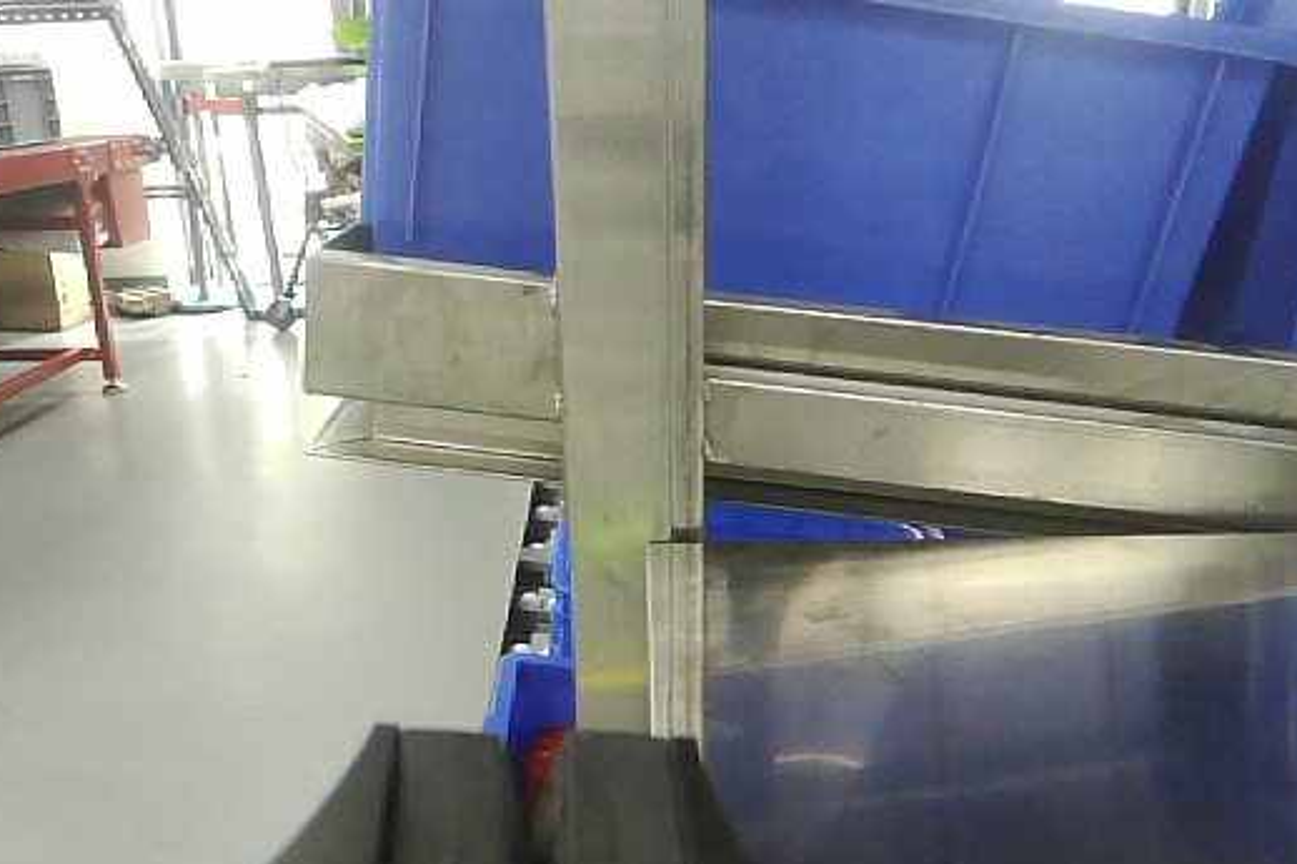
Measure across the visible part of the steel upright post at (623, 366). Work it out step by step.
Real size: about 6.0 cm
Opposite edges: (562, 366), (702, 366)
Apparent size = 702 - 562 = 140 px
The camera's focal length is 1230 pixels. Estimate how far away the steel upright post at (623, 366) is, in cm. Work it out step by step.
Distance from the camera = focal length * real size / apparent size = 1230 * 6.0 / 140 = 52.7 cm
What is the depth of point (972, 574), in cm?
59.4
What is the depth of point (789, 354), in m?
0.554
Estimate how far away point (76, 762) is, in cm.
206.4
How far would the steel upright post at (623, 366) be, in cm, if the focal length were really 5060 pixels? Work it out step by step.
Distance from the camera = focal length * real size / apparent size = 5060 * 6.0 / 140 = 216.9 cm
